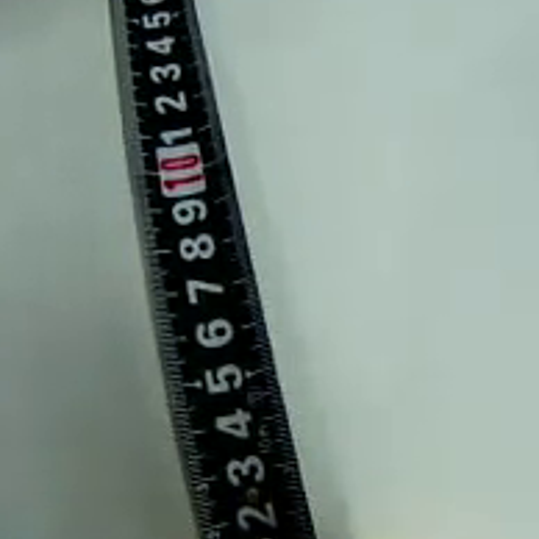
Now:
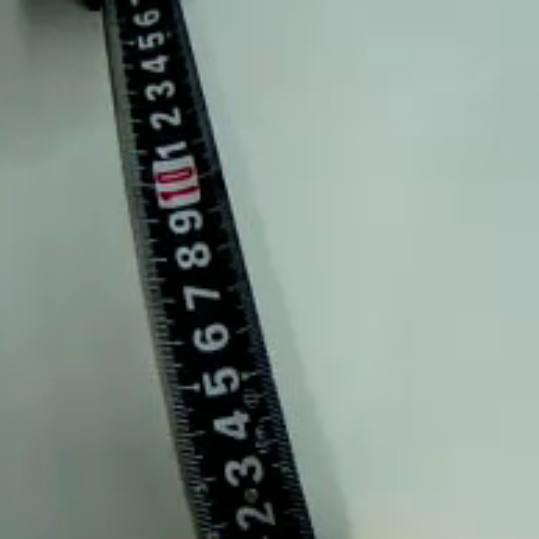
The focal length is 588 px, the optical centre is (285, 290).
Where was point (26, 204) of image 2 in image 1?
[24, 82]
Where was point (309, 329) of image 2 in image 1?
[280, 182]
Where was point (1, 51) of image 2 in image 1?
out of view
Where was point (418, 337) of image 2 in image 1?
[384, 192]
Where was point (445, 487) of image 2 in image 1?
[410, 335]
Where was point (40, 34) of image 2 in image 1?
out of view
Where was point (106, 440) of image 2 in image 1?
[84, 286]
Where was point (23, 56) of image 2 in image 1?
out of view
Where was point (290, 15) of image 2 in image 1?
out of view
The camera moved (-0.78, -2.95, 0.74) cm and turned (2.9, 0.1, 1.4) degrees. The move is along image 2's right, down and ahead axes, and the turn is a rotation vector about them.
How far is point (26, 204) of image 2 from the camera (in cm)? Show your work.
Same point in image 1: (24, 82)
Lens distortion: too large to triangulate
Depth by eye ~ 15.6 cm
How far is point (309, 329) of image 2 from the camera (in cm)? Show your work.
Same point in image 1: (280, 182)
Lens distortion: small
With the camera's turn undone = (280, 182) rotated by (-2.9, -0.1, -1.4) degrees = (277, 213)
Parallax in y = 213 - 329 = -116 px
Pixels from centre = 213 - 290 = -77 px
Depth = (focal length * move down - pixels from centre * move ahead) / parallax = (588 * (-2.95) - (-77) * 0.74) / (-116) = (-1734.6 - (-56.98)) / (-116) = -1677.62 / (-116) = 14.5 cm
